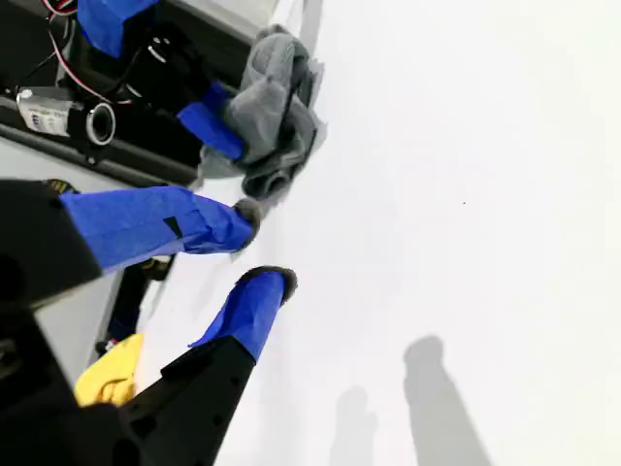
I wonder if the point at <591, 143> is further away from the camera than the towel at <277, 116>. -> No
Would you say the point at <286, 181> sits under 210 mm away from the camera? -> No
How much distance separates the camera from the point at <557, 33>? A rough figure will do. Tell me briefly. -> 165 mm, roughly.
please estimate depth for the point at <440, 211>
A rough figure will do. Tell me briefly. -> 192 mm from the camera.
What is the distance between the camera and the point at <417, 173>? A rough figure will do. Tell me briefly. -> Somewhere near 215 mm.
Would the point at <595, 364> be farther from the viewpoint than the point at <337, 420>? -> No
